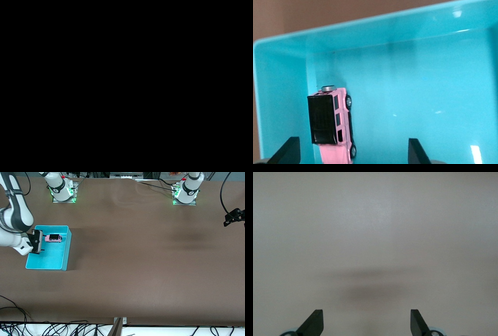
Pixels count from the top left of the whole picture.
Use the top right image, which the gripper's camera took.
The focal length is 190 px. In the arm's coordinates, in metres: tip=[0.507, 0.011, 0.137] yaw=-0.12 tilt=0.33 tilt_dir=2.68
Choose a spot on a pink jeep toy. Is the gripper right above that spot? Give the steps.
Pink jeep toy: pixel (332, 126)
Where the gripper would land: (384, 113)
Error right in the picture ≈ -0.065 m
Error up in the picture ≈ -0.013 m
Picture right, in the arm's axes = (cos(yaw), sin(yaw)) = (cos(-0.12), sin(-0.12)) = (0.993, -0.120)
Picture up, in the arm's axes = (-sin(yaw), cos(yaw)) = (0.120, 0.993)
Move = error right × picture right + error up × picture up = -0.065 × (0.993, -0.120) + (-0.013) × (0.120, 0.993) = (-0.066, -0.005) m
Target = tip + move = (0.507, 0.011) + (-0.066, -0.005) = (0.441, 0.006) m
Distance to move = √((-0.066)² + (-0.005)²) = 0.066 m
Lined up (within 0.02 m)? 0.066 ≥ 0.02, so no
